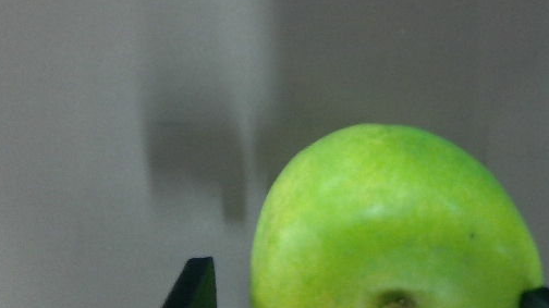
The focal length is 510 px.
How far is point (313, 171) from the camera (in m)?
0.138
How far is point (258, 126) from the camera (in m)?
0.177
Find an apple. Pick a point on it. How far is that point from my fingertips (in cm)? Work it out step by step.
Where the fingertips would meet: pixel (365, 266), depth ~ 16.0 cm
Apple: pixel (390, 241), depth ~ 12.6 cm
Ahead = object depth - fingertip depth = 12.6 - 16.0 = -3.4 cm
Right of the fingertips ~ 0.4 cm
Down from the fingertips ~ -1.9 cm
Straight-line distance = sqrt(ahead**2 + right**2 + down**2) = sqrt((-3.4)**2 + 0.4**2 + (-1.9)**2) = 3.9 cm
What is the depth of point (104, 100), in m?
0.173
